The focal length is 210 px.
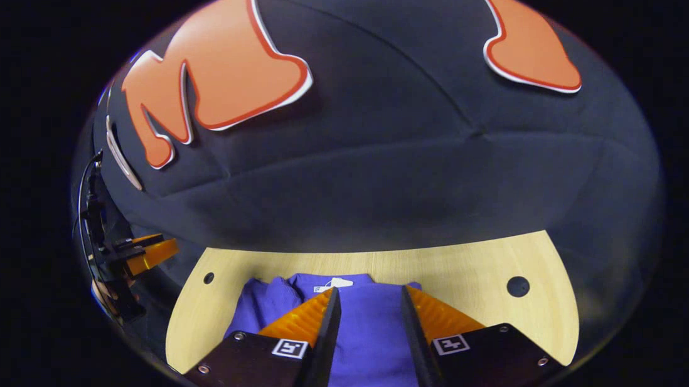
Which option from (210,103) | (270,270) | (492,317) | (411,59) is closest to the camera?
(411,59)

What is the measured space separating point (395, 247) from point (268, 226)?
28.3 cm

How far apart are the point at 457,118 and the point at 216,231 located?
580 mm

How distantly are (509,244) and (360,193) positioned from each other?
0.39 metres

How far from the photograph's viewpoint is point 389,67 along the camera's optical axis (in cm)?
14.5

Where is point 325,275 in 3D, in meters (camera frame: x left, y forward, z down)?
(0.045, 0.420, 0.208)

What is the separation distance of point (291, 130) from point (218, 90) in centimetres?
10.7

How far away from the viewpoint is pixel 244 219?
1.260 feet

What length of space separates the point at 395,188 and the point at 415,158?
0.204 feet

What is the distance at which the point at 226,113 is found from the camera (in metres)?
0.19

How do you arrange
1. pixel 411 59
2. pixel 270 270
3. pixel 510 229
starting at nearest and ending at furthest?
1. pixel 411 59
2. pixel 510 229
3. pixel 270 270

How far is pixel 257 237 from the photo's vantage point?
0.46 m

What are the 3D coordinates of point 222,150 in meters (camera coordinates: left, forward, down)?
(0.166, 0.234, -0.068)

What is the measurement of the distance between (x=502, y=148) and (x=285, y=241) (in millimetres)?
468

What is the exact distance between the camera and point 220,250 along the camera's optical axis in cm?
62.3

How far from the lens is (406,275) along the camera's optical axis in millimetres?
378

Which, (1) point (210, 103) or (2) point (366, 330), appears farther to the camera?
(2) point (366, 330)

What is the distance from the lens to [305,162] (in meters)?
0.25

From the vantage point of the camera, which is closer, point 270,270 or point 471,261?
point 471,261

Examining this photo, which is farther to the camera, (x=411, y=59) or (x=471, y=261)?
(x=471, y=261)

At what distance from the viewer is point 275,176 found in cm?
27.0

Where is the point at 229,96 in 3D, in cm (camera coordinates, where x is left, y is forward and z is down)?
(12.6, 16.9, -12.0)

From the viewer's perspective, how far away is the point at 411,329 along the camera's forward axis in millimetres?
80
